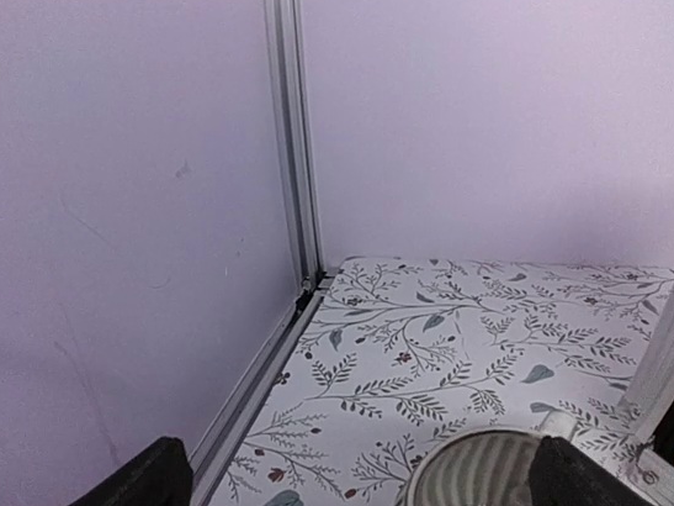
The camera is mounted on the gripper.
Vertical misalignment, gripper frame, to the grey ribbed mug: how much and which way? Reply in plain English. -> Approximately 11.7 centimetres down.
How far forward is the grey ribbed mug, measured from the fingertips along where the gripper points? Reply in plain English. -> That'd be 5.4 centimetres.
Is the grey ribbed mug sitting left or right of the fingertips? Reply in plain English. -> Right!
